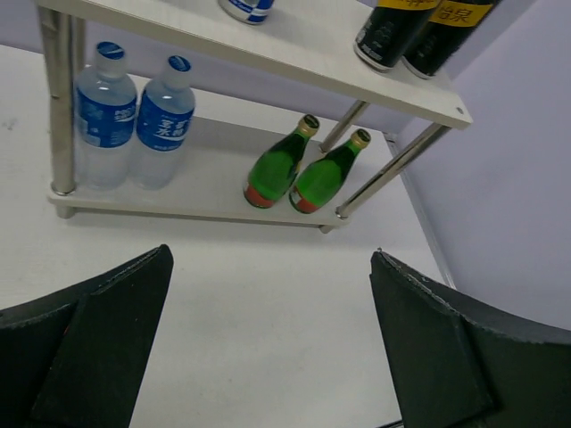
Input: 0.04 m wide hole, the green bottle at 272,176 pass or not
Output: no
